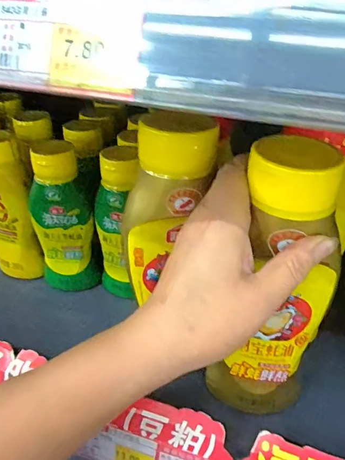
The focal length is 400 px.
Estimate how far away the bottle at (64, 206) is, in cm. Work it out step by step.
Edge pixels: (45, 140), (78, 291)
Real size ~ 15.5 cm
Size in the image = sqrt((78 - 45)**2 + (291 - 140)**2) = 155 px
Distance from the camera = focal length * real size / size in the image = 400 * 15.5 / 155 = 40.0 cm
